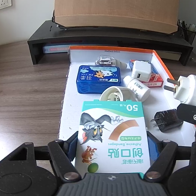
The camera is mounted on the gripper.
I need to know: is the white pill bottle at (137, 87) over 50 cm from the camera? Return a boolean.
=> false
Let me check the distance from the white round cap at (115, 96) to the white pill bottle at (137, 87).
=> 6.8 cm
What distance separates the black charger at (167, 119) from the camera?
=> 22.2 cm
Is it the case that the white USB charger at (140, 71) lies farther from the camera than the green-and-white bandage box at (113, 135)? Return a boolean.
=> true
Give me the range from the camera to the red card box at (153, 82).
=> 29.9 cm
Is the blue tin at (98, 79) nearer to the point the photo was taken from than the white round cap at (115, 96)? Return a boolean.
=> false
